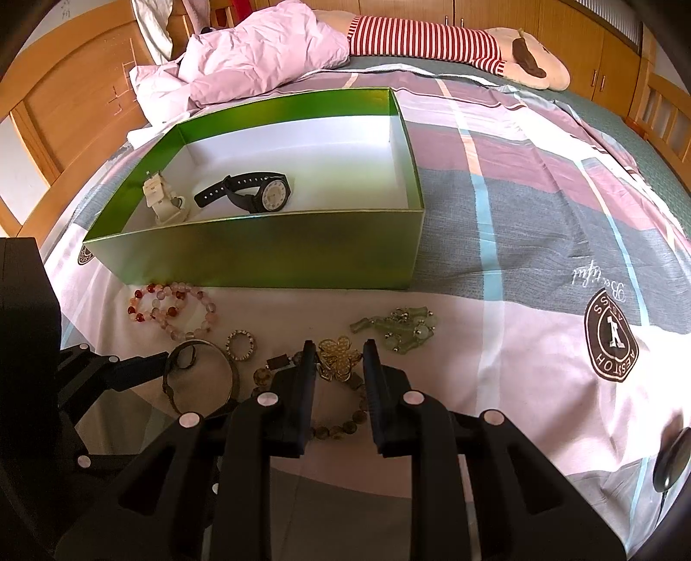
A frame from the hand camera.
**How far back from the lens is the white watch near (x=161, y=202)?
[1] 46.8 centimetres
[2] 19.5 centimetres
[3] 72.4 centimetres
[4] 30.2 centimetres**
[2]

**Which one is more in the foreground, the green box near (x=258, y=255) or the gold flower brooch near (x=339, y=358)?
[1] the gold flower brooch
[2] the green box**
[1]

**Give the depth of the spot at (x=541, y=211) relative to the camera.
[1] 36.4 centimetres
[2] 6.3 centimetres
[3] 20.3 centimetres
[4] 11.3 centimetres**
[3]

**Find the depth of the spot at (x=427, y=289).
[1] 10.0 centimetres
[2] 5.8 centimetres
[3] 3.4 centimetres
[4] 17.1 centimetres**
[4]

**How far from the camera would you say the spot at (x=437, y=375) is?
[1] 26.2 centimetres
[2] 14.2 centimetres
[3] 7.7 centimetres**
[2]

